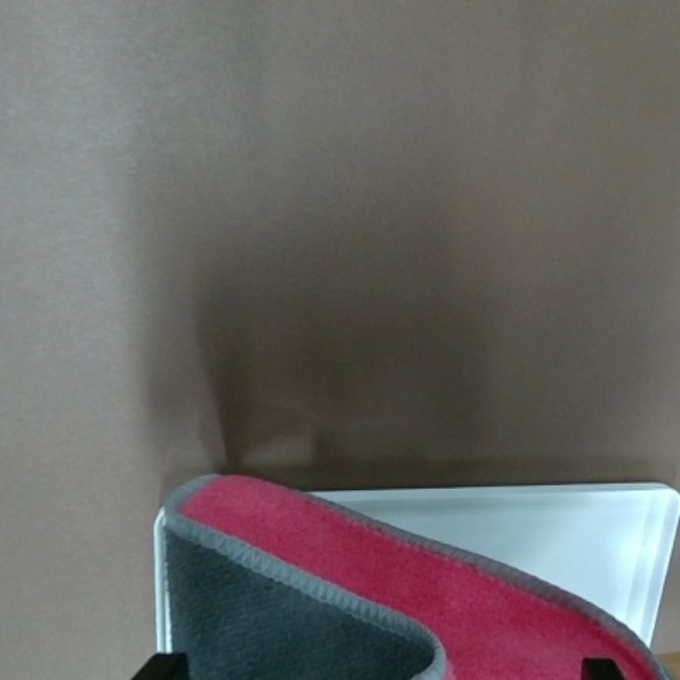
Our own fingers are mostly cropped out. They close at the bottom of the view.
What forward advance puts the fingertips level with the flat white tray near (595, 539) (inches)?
Looks like 6 inches.
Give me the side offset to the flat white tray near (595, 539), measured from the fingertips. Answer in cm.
9 centimetres right or so.
